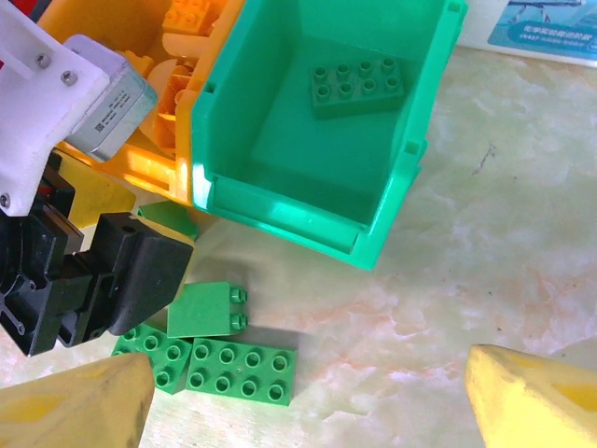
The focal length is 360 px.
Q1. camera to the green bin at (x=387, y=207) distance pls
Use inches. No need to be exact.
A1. 7in

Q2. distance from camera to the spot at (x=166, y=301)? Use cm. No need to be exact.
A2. 19cm

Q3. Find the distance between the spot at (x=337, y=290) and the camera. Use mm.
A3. 242mm

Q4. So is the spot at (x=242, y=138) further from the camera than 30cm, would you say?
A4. no

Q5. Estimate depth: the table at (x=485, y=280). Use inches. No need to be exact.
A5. 9in

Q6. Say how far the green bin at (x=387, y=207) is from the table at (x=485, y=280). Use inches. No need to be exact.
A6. 4in

